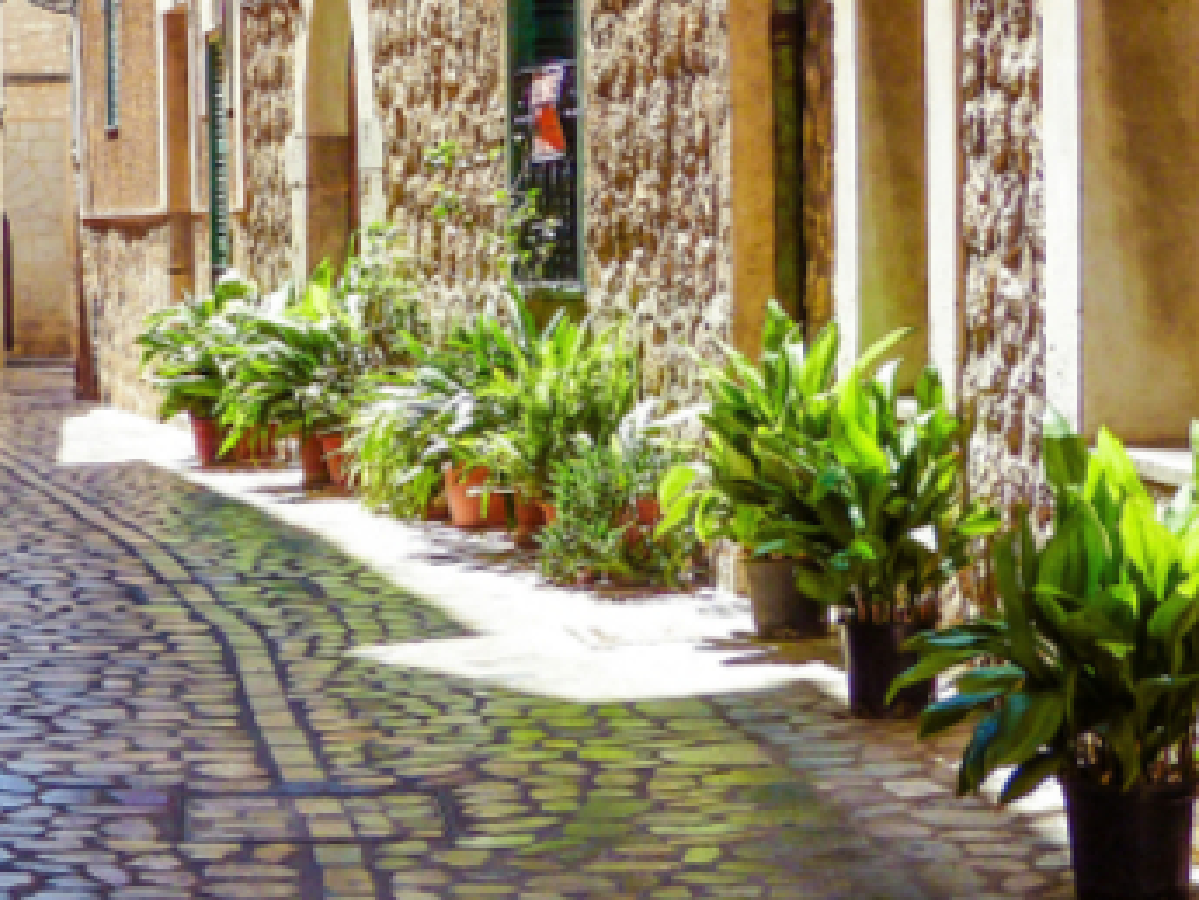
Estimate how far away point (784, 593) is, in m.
8.977
